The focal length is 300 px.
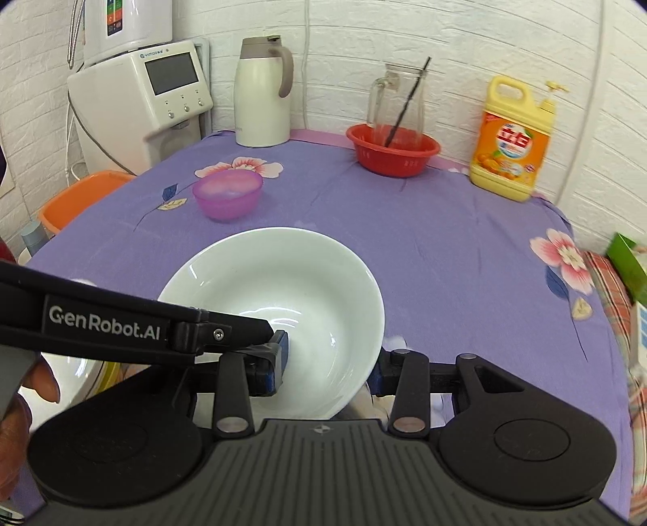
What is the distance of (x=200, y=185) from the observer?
0.395 metres

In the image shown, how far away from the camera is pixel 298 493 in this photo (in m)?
0.038

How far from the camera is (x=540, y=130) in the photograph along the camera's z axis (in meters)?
0.408

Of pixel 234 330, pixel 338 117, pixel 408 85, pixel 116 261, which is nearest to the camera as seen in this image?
pixel 234 330

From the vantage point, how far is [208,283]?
147 mm

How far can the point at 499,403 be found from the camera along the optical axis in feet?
0.185

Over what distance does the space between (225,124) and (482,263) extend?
752mm

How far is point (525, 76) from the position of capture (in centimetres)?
43.6

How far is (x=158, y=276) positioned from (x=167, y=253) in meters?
0.041

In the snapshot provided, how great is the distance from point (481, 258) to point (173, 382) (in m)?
0.386

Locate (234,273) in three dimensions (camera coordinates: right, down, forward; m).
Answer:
(-0.047, 0.005, 0.153)

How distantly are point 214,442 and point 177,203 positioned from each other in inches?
17.90

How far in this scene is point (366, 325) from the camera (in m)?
0.120

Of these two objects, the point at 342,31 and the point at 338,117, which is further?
the point at 338,117

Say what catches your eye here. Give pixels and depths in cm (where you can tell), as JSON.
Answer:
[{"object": "purple-clothed bench", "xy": [425, 251], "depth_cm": 36.8}, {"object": "small translucent pink bowl", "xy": [227, 194]}, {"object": "glossy white bowl", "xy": [279, 308], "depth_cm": 15.7}]

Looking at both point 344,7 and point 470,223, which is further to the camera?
point 344,7

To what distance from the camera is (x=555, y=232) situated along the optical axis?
0.434m

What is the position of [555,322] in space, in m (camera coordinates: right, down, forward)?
(0.276, 0.071, 0.277)
